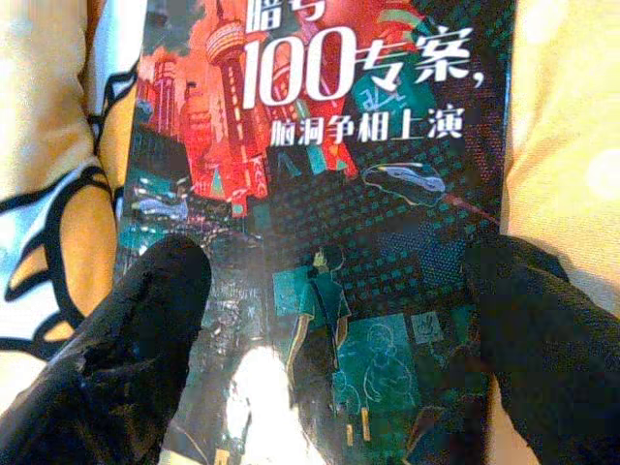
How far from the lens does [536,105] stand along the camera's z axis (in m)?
0.105

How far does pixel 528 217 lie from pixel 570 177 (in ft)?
0.045

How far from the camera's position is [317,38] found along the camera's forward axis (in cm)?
13.3

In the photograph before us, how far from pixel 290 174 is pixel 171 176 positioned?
0.053 meters

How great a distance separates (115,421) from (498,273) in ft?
0.251

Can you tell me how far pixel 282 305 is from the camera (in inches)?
5.12

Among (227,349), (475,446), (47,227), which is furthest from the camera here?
(47,227)

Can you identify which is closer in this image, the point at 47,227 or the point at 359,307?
the point at 359,307

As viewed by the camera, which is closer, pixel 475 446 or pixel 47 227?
pixel 475 446

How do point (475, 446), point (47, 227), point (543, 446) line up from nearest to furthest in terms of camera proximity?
point (543, 446) → point (475, 446) → point (47, 227)

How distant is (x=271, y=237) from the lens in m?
0.135

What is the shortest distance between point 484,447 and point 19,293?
7.21 inches

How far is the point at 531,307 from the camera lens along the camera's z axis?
2.86 inches

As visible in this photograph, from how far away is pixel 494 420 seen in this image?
99 mm

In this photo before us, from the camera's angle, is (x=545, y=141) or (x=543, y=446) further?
(x=545, y=141)

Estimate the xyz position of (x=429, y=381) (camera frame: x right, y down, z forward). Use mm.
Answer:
(33, 41, 108)

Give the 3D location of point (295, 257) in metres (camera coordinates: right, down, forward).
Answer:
(-0.005, 0.009, 0.130)

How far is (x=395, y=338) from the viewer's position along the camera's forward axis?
0.113 metres

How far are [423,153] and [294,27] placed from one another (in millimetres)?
66

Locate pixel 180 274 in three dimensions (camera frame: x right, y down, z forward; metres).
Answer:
(-0.027, 0.009, 0.081)

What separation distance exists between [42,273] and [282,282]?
0.113 m

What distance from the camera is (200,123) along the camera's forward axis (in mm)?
154

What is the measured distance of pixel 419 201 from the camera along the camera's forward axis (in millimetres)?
115
